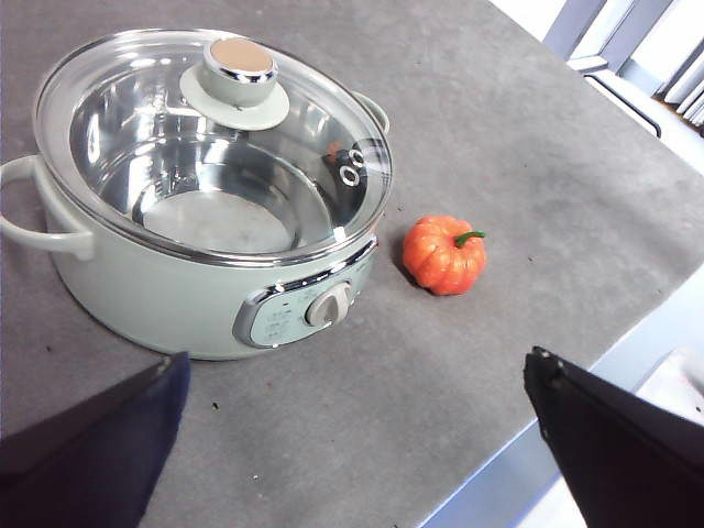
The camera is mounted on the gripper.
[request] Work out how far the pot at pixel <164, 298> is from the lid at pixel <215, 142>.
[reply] 19.7 cm
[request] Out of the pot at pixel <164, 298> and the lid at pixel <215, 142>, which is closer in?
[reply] the pot
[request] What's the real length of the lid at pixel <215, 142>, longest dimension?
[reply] 23.0 cm
